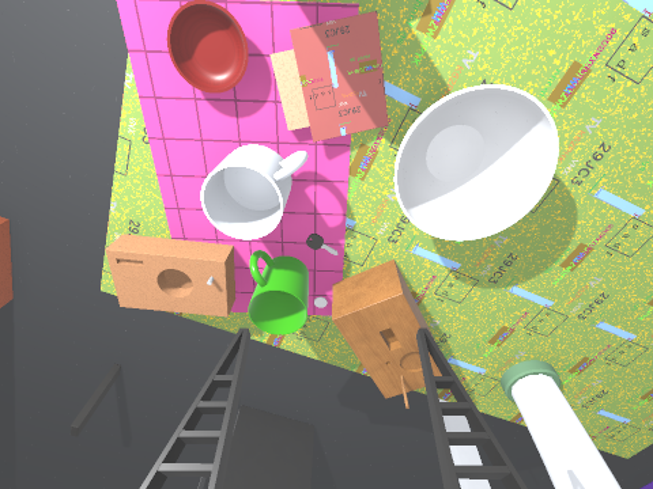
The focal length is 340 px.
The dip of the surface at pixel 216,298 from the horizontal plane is 0°.
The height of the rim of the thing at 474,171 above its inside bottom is 64 mm.
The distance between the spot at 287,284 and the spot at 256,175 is 138 mm.
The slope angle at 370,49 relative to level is 9°.
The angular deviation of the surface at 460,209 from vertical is 39°.
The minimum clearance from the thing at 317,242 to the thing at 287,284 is 27 mm.
